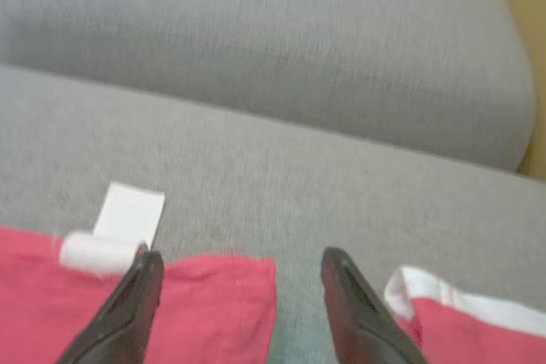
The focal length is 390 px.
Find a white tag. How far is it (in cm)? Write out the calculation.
Pixel: (123, 222)
Edge pixels: (101, 207), (159, 222)
Size in the image = sqrt((159 - 101)^2 + (222 - 207)^2) = 60 px
True size ≈ 2.7 cm
Distance from the camera = focal length * true size / size in the image = 390 * 2.7 / 60 = 17.6 cm
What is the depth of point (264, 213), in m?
0.190
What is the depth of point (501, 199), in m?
0.243
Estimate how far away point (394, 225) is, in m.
0.201
